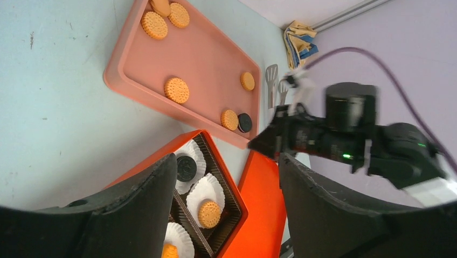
> Would you disagree or agree with calling it a mistake to say the black cookie at (186, 162) is left of the gripper from the camera's view?
disagree
> If the image is covered over from the bottom upward, is the black cookie at (186, 162) hidden before the orange cookie at (210, 209)?
no
> If you slide a card upward over the picture from the bottom, which of the orange cookie at (210, 209) or the black cookie at (186, 162) disappears later?
the black cookie
